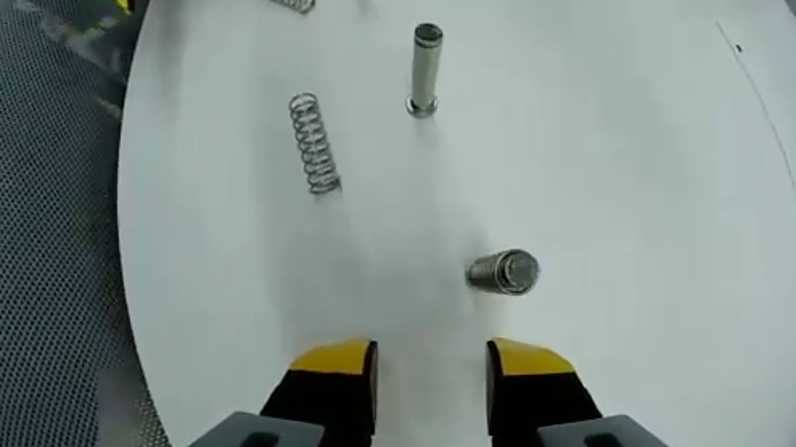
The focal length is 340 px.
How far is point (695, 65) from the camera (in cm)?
21.3
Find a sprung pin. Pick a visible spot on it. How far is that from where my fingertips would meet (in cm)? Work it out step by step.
Where the fingertips would meet: at (429, 352), depth ≈ 12.5 cm
Sprung pin: at (504, 274), depth ≈ 11.0 cm
Forward = object depth - fingertip depth = 11.0 - 12.5 = -1.5 cm
Right of the fingertips ≈ 2.4 cm
Down from the fingertips ≈ -3.6 cm
Total distance = √(forward² + right² + down²) = √((-1.5)² + 2.4² + (-3.6)²) = 4.6 cm
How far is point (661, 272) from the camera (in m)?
0.162
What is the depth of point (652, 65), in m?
0.205
